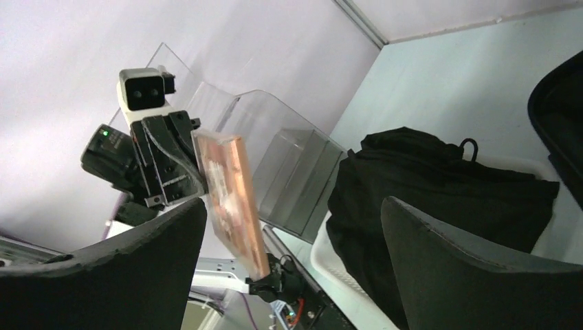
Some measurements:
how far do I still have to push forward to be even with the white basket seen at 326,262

Looks like 5.1 inches.

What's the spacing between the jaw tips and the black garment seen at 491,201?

Around 10.9 inches to the black garment seen at 491,201.

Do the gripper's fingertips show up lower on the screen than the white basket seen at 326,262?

No.

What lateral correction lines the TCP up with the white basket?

My estimate is 2.5 inches right.

